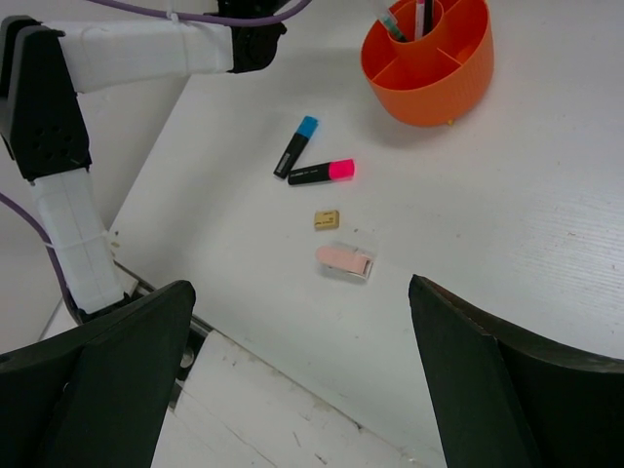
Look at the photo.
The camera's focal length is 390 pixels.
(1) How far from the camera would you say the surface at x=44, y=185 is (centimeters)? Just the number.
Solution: 38.1
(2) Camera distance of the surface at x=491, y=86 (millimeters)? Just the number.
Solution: 477
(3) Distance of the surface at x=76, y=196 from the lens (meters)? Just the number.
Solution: 0.406
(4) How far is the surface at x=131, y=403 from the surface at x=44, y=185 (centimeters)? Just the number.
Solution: 37.1
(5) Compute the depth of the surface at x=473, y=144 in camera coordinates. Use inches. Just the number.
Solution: 18.3
